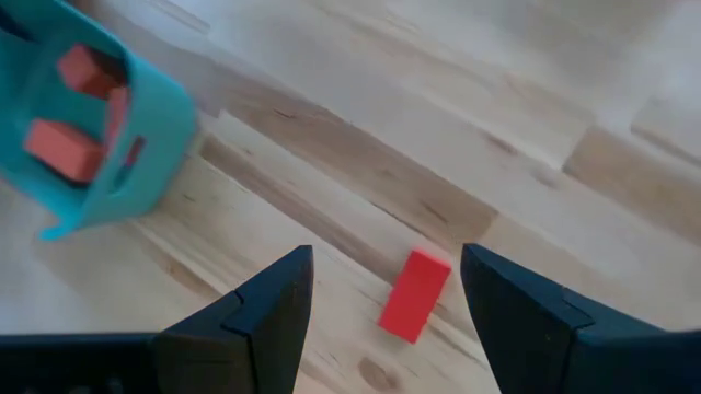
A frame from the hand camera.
- To place the teal tray near x=45, y=26 at the orange block near x=57, y=143, would a person move it down or up in the picture?
- Down.
- In the image, to move the red block near x=420, y=284 to the orange block near x=57, y=143, is the direction down or up?
- Up.
- Which horizontal side of the teal tray near x=45, y=26 does the robot's hand occupy in the photo?
- Right.
- Which way must the teal tray near x=45, y=26 move to reach the red block near x=420, y=284, left or right?
- Right.
- The orange block near x=57, y=143 is where the red block near x=420, y=284 has to end up. Which way does it move, left or right?
- Left.
